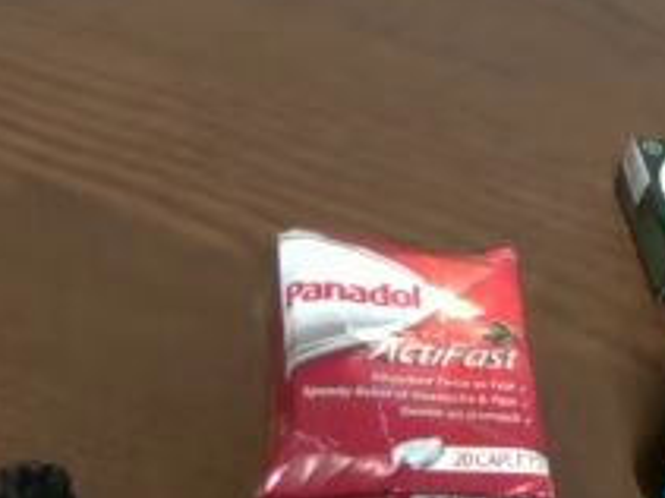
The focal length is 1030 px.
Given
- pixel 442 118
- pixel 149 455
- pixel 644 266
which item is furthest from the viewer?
pixel 442 118

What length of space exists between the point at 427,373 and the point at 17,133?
0.181 meters

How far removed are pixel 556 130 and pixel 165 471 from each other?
212 mm

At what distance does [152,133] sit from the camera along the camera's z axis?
14.94 inches

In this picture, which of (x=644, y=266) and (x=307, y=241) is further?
(x=644, y=266)

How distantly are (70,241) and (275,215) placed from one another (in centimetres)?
6.3

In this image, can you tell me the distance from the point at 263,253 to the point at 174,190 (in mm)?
41

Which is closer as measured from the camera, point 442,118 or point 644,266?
point 644,266

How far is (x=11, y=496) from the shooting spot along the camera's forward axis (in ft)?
0.308

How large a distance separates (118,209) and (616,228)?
0.172 meters

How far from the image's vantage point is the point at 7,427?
0.939 feet

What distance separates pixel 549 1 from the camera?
1.602ft

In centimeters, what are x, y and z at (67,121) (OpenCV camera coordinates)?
(-9.0, -4.6, 38.0)

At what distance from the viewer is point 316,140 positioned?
1.270 ft

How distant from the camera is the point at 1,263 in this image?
0.328 meters

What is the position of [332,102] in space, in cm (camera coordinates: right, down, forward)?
(0.1, -5.8, 40.7)

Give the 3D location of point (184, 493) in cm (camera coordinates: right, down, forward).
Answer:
(-3.5, 6.0, 27.6)

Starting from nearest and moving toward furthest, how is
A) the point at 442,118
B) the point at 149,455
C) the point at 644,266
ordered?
the point at 149,455, the point at 644,266, the point at 442,118

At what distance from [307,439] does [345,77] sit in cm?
20.6

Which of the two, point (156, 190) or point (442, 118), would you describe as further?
point (442, 118)

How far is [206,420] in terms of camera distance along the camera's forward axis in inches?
11.52

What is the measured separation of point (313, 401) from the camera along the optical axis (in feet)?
0.838

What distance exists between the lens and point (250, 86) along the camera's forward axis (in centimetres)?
40.7
